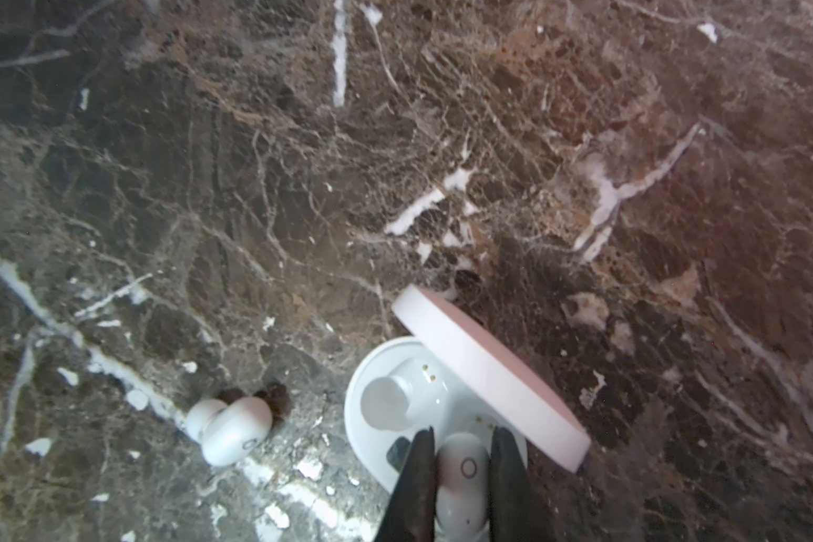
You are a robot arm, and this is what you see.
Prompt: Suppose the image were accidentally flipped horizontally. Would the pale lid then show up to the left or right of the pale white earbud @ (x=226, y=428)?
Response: left

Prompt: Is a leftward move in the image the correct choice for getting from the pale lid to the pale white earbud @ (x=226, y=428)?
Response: yes

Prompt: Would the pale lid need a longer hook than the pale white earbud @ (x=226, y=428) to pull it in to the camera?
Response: no

